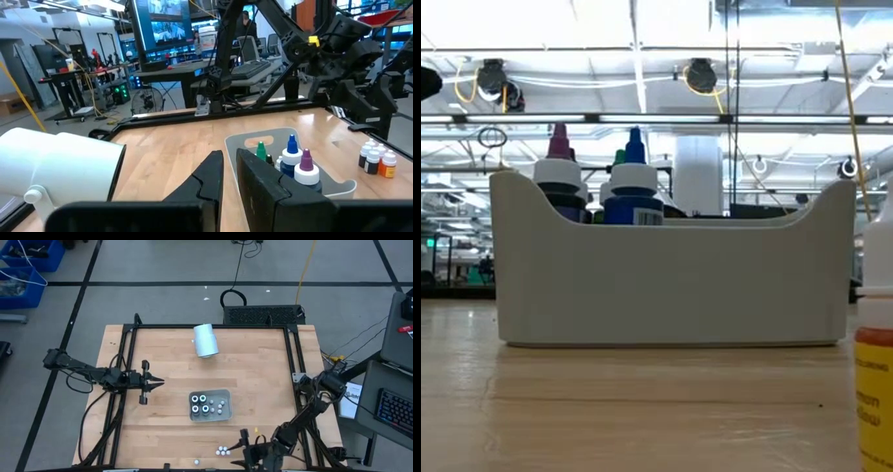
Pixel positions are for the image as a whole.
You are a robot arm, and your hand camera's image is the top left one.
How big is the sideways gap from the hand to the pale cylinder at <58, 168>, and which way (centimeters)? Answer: 20.2 cm to the left, more or less.
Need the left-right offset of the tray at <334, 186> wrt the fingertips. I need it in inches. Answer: 6.2 in to the right to line up with the tray at <334, 186>.
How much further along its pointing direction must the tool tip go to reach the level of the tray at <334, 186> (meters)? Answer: 0.133 m more.
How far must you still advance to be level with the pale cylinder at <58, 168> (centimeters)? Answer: 12.9 cm from the fingertips.
